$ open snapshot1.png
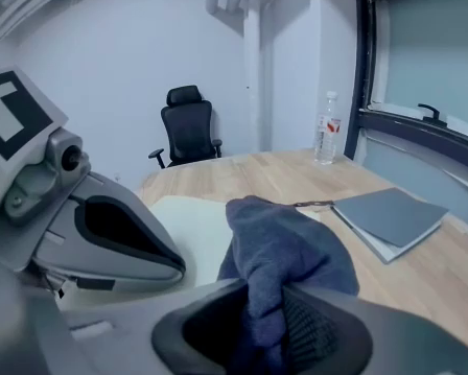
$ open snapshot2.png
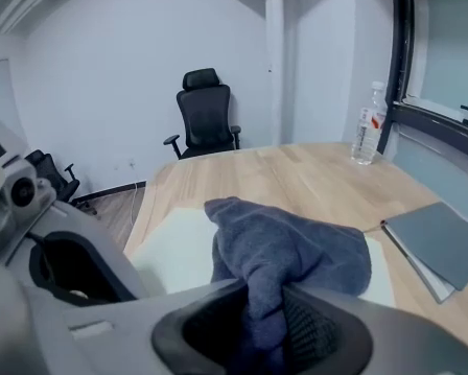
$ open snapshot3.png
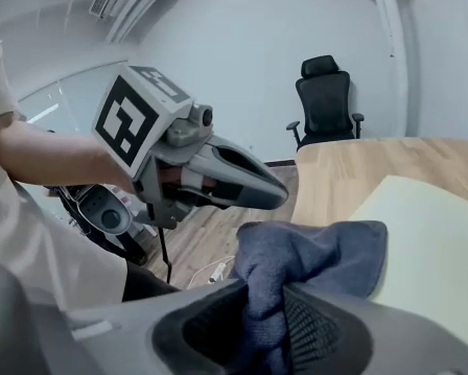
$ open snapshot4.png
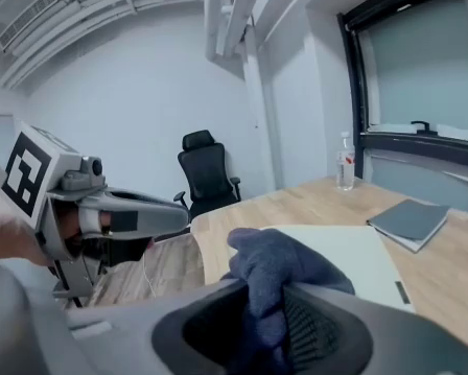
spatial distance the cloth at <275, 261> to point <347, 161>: 578 mm
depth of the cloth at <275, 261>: 95 mm
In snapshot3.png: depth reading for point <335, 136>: 1239 mm
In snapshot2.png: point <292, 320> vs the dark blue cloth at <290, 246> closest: Point <292, 320>
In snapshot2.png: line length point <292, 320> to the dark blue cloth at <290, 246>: 49 mm
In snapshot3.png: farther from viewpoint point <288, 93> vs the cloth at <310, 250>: Point <288, 93>
